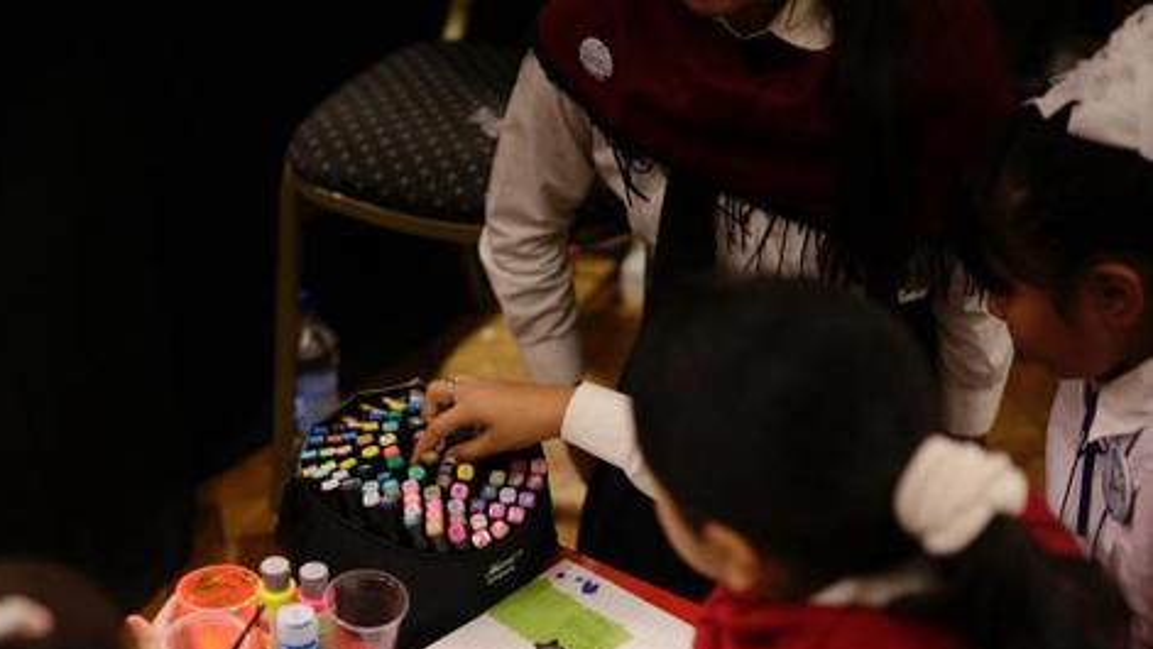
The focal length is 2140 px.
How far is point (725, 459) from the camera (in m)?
1.249
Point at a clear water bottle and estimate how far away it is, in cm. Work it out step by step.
Position in the image: (317, 368)
Edges: (304, 434), (314, 297)
Apparent size = sqrt((314 - 304)^2 + (434 - 297)^2) = 137 px
True size: about 17.9 cm
Distance from the camera = focal length * true size / apparent size = 2140 * 17.9 / 137 = 279.6 cm
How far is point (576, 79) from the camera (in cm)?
177.8
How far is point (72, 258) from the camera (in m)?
2.208
